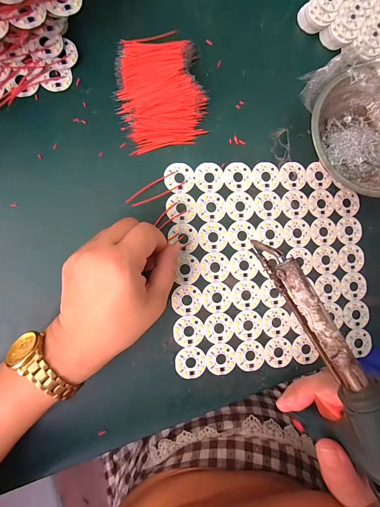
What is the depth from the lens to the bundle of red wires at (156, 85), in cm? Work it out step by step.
Edges: (161, 34), (161, 148)
Actual size across the view ≈ 11.1 cm
Apparent size = 148 - 34 = 114 px
Focal length ≈ 260 px
Depth = focal length * actual size / apparent size = 260 * 11.1 / 114 = 25.3 cm
